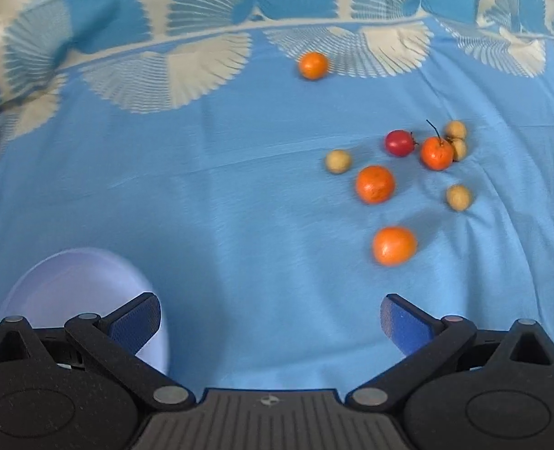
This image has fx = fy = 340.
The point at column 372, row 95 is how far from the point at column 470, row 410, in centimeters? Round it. Looks like 41cm.
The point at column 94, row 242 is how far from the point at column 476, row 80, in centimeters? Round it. Looks like 55cm.
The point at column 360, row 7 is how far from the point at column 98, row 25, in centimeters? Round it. Looks like 42cm.
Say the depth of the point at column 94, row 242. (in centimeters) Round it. Its depth is about 32cm.
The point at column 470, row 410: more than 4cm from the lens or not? yes
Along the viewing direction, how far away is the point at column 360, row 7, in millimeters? 466mm from the camera.
